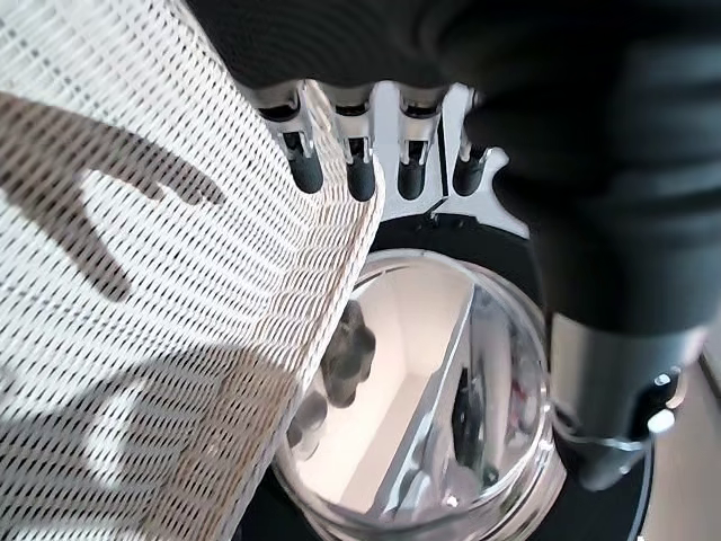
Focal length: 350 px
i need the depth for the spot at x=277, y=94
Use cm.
9.5

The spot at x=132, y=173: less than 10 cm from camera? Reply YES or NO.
NO

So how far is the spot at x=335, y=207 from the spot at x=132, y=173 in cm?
17.4

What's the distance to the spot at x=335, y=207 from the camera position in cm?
34.7

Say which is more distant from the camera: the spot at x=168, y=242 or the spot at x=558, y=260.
spot at x=168, y=242

